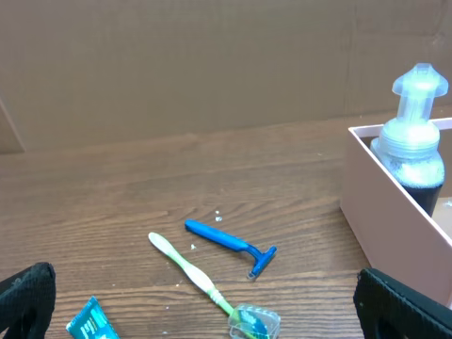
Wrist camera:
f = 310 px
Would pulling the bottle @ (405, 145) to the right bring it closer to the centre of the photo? no
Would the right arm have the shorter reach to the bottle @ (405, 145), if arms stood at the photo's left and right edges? yes
